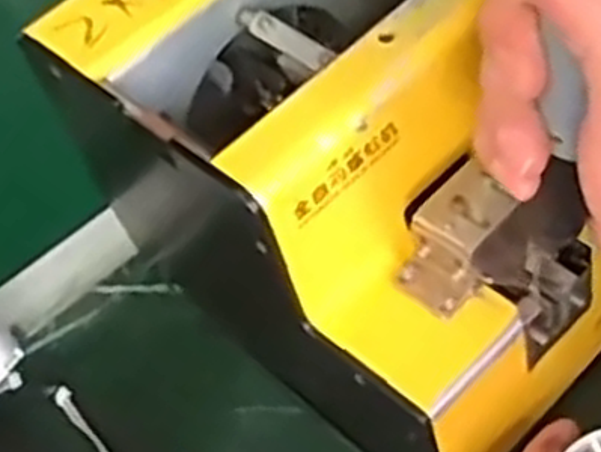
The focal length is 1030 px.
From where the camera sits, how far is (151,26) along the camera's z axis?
1.170 ft

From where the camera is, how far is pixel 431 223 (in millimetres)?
335

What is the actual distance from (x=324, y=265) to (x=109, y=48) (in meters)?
0.103

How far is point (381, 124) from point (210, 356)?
0.540 ft

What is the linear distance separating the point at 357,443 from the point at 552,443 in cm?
8.6

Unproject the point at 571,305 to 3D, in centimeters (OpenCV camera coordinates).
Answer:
(9.4, 2.7, 35.0)

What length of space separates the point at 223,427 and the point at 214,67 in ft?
0.470

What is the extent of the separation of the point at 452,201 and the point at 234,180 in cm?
7.5

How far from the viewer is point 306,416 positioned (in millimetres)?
414

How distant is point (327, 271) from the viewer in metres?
0.330

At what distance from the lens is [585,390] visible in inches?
15.04

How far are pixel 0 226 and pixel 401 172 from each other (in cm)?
96.0

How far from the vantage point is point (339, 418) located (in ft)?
1.330

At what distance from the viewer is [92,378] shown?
45.3cm

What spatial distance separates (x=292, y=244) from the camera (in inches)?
12.62

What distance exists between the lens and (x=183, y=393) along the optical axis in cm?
43.7

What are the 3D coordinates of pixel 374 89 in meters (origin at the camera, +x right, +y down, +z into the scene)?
(0.023, -0.041, 0.317)

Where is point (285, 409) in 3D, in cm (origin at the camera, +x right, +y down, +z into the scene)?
(-0.6, 7.4, 42.0)

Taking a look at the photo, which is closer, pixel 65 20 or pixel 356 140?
pixel 356 140
